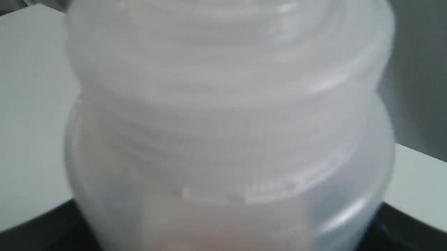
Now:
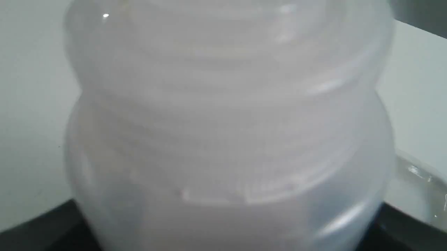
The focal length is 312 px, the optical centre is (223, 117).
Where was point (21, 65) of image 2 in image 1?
[56, 187]
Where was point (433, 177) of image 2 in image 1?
out of view
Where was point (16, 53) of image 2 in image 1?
[51, 176]
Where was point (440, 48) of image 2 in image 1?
[393, 148]
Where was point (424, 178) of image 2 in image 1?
out of view
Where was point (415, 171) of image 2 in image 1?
out of view
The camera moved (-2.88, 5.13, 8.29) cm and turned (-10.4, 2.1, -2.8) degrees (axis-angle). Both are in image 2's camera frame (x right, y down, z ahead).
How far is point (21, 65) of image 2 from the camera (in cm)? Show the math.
Match in image 1: (56, 187)
Lens distortion: small
Corrected for the turn = (56, 187) rotated by (10.4, -2.1, 2.8) degrees = (43, 122)
Shift in y = 122 - 65 = 57 px
Pixels from centre = 122 - 117 = 5 px
Depth = (focal length * move down - pixels from centre * move ahead) / shift = (312 * 5.13 - 5 * 8.29) / 57 = (1600.56 - 41.45) / 57 = 1559.11 / 57 = 27.4 cm
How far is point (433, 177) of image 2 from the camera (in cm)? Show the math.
Match in image 1: out of view, so can't triangulate
Estimated depth: about 23.6 cm
